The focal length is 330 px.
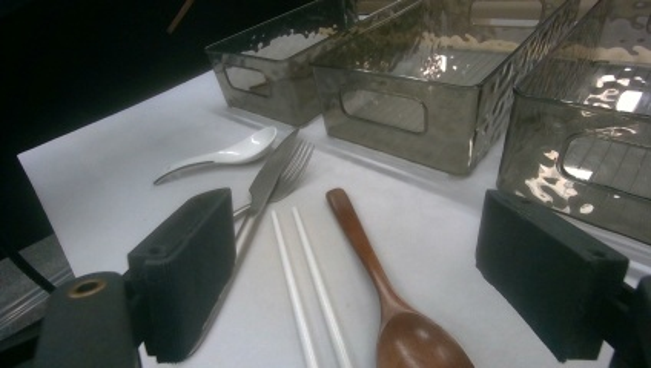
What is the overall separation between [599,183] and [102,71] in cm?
116.9

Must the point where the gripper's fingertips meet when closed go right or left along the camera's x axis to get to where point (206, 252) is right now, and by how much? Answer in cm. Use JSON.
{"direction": "left", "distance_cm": 3.6}

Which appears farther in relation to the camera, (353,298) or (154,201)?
(154,201)

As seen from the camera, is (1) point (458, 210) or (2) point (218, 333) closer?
(2) point (218, 333)

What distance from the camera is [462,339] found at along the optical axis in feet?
0.55

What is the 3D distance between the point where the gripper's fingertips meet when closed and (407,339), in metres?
0.09

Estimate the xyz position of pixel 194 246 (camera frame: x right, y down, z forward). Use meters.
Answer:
(-0.028, 0.013, 0.071)

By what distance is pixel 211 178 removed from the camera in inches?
12.69

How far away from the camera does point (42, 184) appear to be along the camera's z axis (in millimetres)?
370

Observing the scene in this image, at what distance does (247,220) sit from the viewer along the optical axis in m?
0.26

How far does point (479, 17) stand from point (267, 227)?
15.03 inches

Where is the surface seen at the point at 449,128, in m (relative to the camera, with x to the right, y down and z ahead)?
(0.088, -0.040, 0.237)

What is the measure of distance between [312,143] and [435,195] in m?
0.14

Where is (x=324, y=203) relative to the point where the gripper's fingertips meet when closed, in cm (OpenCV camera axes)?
(-0.9, 0.9, 15.5)

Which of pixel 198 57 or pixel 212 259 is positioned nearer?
pixel 212 259

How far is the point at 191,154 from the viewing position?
36.6cm

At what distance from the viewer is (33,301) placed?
113.0 centimetres

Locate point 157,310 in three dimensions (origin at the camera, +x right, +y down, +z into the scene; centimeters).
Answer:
(-3.3, 2.5, 6.5)

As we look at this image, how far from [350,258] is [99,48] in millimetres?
1060

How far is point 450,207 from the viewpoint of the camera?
0.785ft

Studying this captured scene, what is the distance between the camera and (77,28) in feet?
2.94

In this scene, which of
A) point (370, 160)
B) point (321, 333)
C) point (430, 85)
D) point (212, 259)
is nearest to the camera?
point (212, 259)

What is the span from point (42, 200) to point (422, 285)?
386 millimetres

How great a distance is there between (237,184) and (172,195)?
0.06 metres

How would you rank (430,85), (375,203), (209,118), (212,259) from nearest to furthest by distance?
(212,259) < (430,85) < (375,203) < (209,118)

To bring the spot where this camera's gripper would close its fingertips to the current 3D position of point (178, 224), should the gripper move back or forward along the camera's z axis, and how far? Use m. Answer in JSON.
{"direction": "back", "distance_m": 0.037}

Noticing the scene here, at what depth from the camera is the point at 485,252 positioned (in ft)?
0.30
